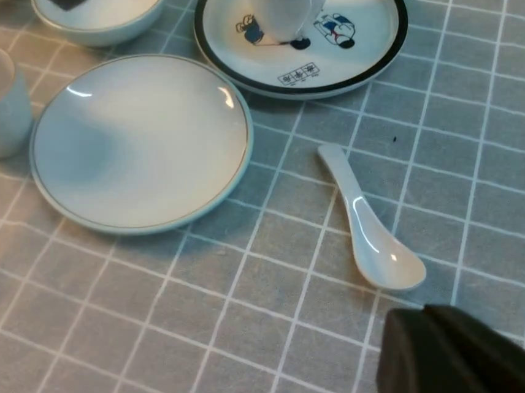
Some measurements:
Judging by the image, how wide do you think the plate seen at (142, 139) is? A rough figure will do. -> 18 centimetres
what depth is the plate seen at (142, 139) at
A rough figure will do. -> 46 centimetres
